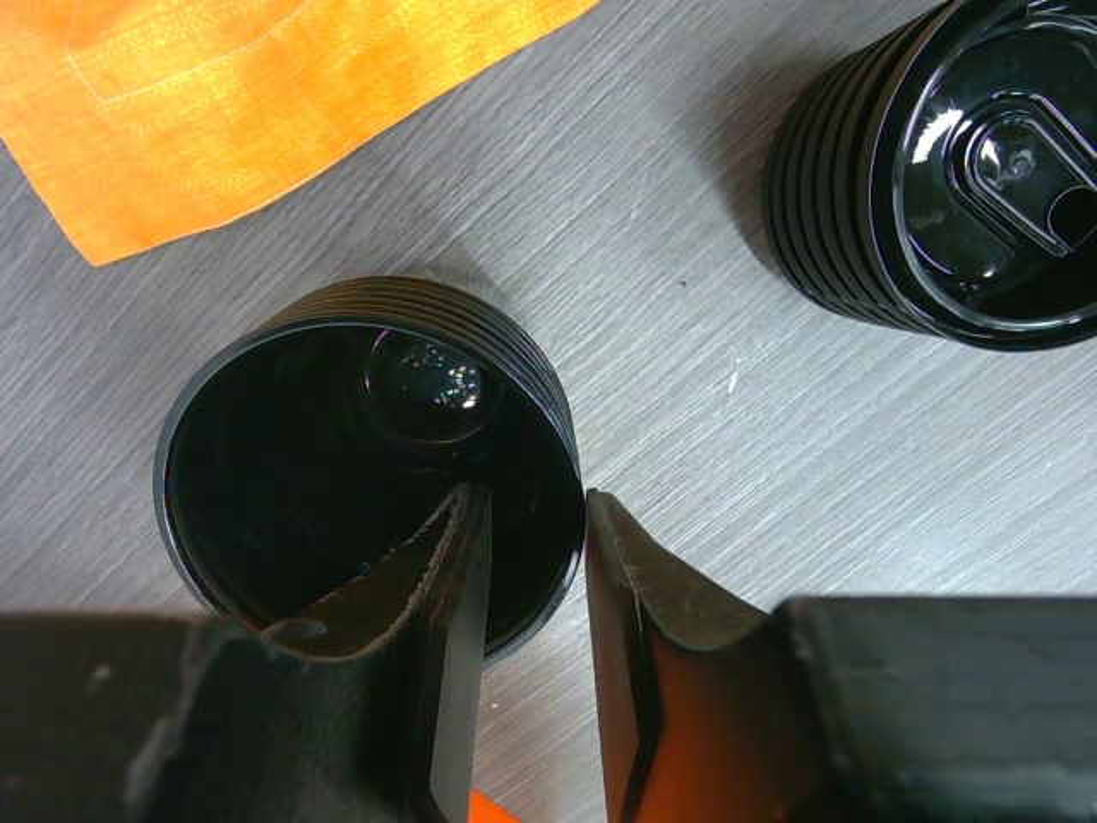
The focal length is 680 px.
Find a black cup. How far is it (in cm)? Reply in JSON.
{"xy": [314, 444], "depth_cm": 20.1}
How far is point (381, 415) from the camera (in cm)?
23.1
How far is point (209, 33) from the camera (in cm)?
19.8
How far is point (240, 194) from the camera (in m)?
0.227
